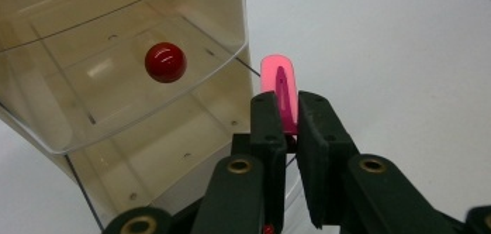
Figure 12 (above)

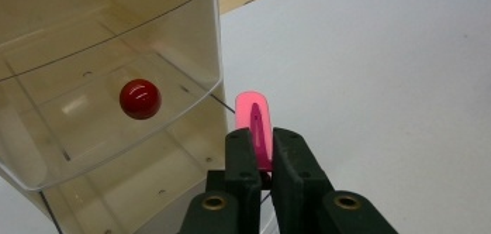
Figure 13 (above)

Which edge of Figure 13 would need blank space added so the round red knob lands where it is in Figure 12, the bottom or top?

bottom

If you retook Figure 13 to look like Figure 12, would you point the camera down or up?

down

